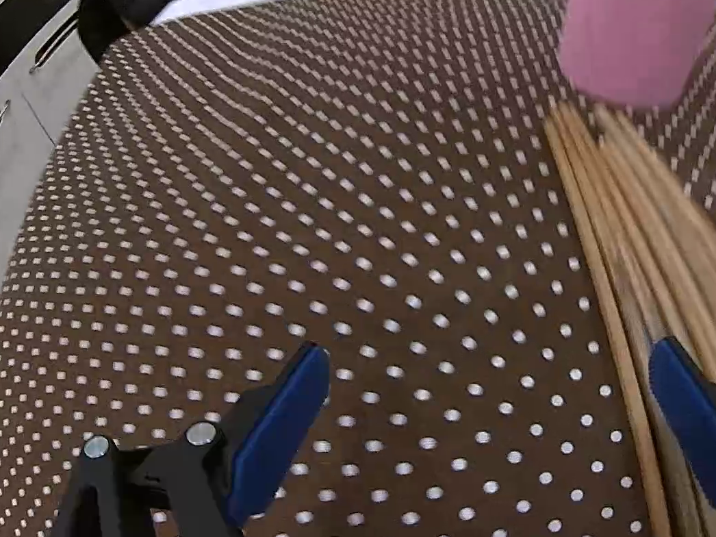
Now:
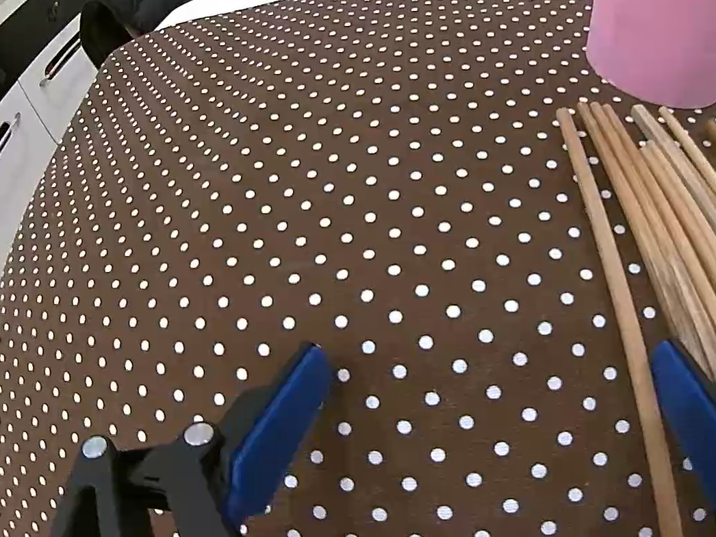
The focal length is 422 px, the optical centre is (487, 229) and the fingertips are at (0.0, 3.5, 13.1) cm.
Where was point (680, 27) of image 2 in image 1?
[640, 38]
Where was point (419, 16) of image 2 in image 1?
[406, 18]
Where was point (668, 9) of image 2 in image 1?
[631, 23]
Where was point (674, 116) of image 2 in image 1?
[635, 115]
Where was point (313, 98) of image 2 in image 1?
[307, 99]
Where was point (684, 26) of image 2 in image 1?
[645, 38]
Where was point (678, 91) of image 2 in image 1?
[639, 92]
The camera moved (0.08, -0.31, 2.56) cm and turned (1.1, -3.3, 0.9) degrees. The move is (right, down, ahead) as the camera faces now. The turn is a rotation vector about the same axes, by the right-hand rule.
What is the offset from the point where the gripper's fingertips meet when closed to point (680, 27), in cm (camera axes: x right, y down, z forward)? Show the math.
In image 1: (640, 38)
Lens distortion: too large to triangulate
Depth by eye ~ 15.2 cm
Right of the camera ~ 8.3 cm
Down from the camera ~ -8.7 cm
From the fingertips = (right, down, depth) - fingertips = (8.3, -8.7, 15.2) - (0.0, 3.5, 13.1) = (8.3, -12.2, 2.1) cm
Between the fingers? no
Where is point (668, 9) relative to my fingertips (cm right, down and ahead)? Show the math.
In image 1: (631, 23)
Lens distortion: too large to triangulate
Depth by eye ~ 14.9 cm
Right of the camera ~ 7.7 cm
Down from the camera ~ -9.3 cm
From the fingertips = (right, down, depth) - fingertips = (7.7, -9.3, 14.9) - (0.0, 3.5, 13.1) = (7.7, -12.8, 1.8) cm
Between the fingers? no
